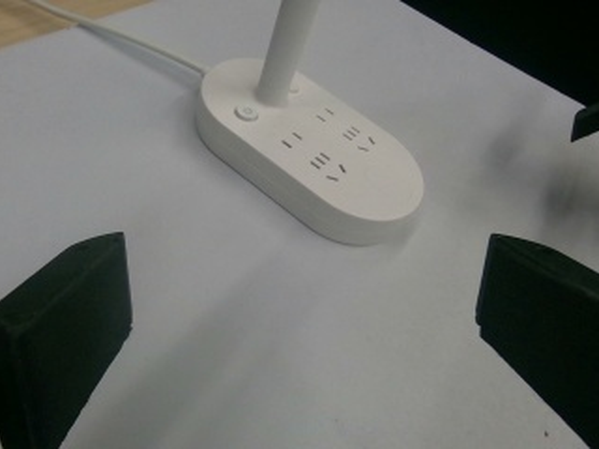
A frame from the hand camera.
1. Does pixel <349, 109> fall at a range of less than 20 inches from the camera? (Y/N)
Y.
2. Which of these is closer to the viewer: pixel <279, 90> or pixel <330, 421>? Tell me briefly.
It looks like pixel <330, 421> is nearer.
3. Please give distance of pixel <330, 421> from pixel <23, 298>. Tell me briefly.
Somewhere around 7.1 inches.
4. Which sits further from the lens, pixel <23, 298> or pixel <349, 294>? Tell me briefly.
That's pixel <349, 294>.
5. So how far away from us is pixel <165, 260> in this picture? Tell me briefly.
Estimated at 9.0 inches.
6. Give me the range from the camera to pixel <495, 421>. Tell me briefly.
9.4 inches or so.
